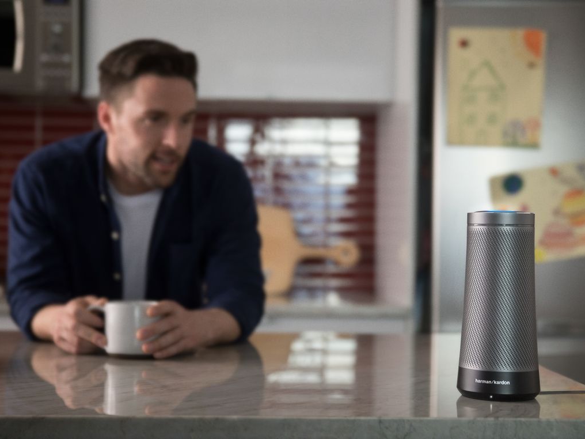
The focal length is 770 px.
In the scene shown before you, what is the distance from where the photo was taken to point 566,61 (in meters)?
2.24

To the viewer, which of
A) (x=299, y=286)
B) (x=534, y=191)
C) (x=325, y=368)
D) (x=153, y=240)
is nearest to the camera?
(x=325, y=368)

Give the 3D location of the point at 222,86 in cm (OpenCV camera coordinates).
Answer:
(-23, -43, 254)

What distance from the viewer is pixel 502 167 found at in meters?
2.23

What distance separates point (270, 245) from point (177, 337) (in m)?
1.63

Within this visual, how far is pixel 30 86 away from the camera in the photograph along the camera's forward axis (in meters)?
2.52

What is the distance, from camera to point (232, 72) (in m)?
2.54

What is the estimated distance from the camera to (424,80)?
2.28 metres

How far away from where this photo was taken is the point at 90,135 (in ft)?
5.76

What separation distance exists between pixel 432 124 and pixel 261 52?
0.64m

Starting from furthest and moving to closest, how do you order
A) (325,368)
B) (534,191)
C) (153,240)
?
(534,191) > (153,240) > (325,368)

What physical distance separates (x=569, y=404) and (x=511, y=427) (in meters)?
0.11

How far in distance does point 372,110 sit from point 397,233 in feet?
1.87

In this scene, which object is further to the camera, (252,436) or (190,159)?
(190,159)

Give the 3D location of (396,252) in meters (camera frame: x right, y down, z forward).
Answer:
(0.34, 0.11, 2.52)

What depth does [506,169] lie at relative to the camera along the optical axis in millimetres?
2234

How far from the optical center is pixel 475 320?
0.79 m

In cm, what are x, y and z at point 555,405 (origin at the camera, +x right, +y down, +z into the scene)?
(27, 19, 78)

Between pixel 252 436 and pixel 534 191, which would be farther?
pixel 534 191

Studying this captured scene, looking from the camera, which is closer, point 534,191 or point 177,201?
point 177,201

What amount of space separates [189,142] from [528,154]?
1103 mm

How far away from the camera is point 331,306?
7.64 feet

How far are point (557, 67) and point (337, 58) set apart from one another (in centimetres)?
69
